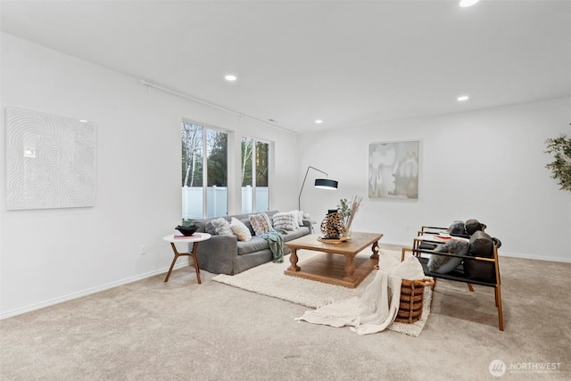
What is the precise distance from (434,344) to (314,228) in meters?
4.92

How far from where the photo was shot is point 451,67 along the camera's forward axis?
11.1ft

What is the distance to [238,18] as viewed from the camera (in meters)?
2.43

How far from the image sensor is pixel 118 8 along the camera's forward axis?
2307mm

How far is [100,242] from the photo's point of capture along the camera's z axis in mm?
3377

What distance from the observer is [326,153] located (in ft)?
22.6

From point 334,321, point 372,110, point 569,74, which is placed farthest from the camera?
point 372,110

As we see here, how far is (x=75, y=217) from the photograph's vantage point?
3.17 m

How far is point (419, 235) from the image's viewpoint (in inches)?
163

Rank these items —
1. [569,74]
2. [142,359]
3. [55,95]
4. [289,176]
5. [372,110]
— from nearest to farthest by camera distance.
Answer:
[142,359]
[55,95]
[569,74]
[372,110]
[289,176]

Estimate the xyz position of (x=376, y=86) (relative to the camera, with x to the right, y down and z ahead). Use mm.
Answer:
(1274, -1455, 4012)

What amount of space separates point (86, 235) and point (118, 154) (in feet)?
3.29

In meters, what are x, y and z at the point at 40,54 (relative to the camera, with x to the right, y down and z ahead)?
(-2.47, -1.37, 2.91)

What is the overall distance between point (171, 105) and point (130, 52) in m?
1.20

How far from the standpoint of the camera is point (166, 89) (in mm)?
4059

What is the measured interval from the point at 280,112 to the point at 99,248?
361cm

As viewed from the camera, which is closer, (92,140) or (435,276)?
(435,276)

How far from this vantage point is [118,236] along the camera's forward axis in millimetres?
3551

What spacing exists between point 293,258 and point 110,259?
2.26m

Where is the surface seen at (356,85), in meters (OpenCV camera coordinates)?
(0.98, -1.45, 3.97)

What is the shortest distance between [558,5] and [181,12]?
9.83 ft

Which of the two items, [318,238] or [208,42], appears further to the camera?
[318,238]

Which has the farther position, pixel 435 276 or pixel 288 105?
pixel 288 105
